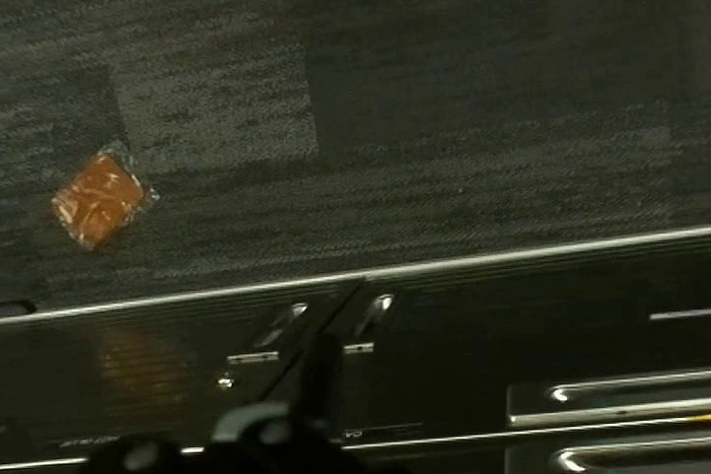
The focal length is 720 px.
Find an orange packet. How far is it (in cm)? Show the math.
Position in the image: (98, 199)
Edge pixels: (80, 169), (124, 226)
Apparent span = √((124 - 80)² + (226 - 169)²) = 72 px
Physical span ≈ 10.3 cm
Depth = focal length × physical span / apparent span = 720 × 10.3 / 72 = 103.0 cm
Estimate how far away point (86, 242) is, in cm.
109.6
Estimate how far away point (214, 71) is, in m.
1.001
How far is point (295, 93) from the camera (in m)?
0.993
